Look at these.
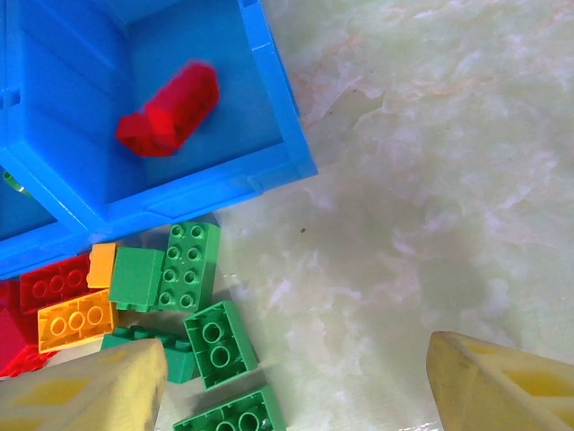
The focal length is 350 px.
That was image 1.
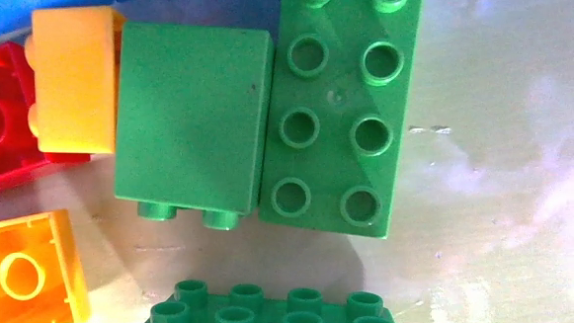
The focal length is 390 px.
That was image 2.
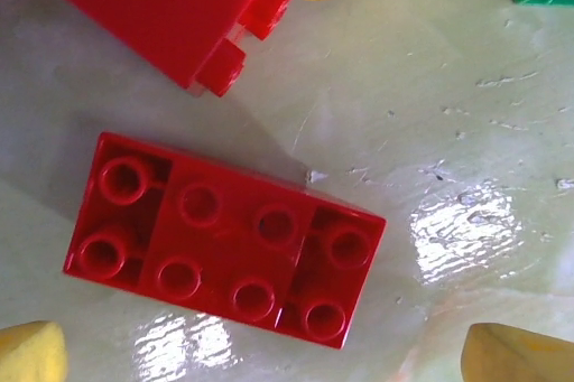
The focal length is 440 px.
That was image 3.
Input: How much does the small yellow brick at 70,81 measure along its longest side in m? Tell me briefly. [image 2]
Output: Lengthwise, the small yellow brick at 70,81 comes in at around 0.031 m.
